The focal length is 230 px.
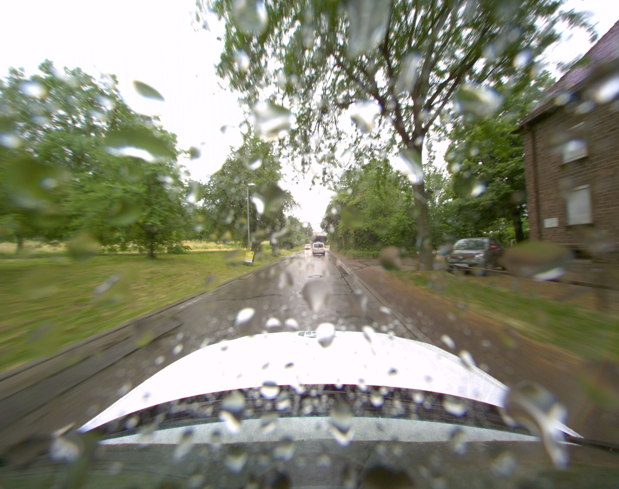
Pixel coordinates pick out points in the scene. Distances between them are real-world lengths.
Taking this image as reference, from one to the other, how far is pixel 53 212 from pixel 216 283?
530 centimetres

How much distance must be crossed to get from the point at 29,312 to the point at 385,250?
822 inches

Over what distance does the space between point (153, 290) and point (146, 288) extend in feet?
0.77

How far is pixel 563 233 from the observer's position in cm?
1258

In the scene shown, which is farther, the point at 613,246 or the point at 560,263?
the point at 560,263

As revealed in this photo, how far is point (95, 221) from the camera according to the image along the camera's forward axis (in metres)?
11.4

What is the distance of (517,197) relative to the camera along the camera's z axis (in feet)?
73.7

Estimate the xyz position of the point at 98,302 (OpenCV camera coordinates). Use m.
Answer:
(-5.49, 1.48, 5.89)

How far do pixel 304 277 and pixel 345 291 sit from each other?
3.73 metres

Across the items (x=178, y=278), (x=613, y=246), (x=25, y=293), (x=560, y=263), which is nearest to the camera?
(x=25, y=293)

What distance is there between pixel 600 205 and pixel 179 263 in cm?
2079

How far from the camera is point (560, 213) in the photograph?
12.7m

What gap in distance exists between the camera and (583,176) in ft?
37.7

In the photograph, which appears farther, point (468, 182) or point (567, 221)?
point (468, 182)

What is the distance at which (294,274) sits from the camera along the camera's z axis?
11.8 meters

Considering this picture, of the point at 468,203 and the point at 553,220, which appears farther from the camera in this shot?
the point at 468,203

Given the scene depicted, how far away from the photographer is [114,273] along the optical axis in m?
8.26

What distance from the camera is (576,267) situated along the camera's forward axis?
9.87 meters

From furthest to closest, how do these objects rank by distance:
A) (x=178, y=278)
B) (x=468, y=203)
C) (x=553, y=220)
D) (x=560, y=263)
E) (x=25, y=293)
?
(x=468, y=203) → (x=553, y=220) → (x=560, y=263) → (x=178, y=278) → (x=25, y=293)

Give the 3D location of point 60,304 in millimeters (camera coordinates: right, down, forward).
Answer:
(-5782, 1369, 5283)

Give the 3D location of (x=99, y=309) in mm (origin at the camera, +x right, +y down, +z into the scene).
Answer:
(-5127, 1567, 5543)

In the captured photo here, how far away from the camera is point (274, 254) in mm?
30290

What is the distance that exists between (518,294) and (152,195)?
1444 centimetres
